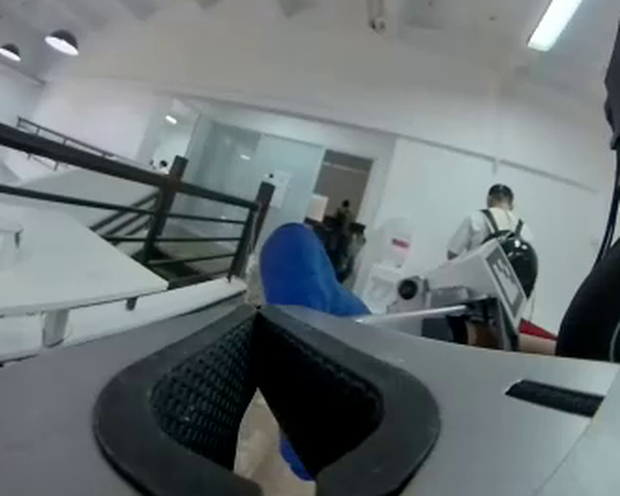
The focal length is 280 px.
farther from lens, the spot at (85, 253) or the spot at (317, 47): The spot at (317, 47).
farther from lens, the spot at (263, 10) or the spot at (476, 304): The spot at (263, 10).
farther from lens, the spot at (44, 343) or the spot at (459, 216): The spot at (459, 216).
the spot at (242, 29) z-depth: 335 cm.
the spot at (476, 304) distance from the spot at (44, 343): 116 cm.
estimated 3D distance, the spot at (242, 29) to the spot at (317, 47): 128 cm.
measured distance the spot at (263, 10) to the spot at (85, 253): 440 cm.
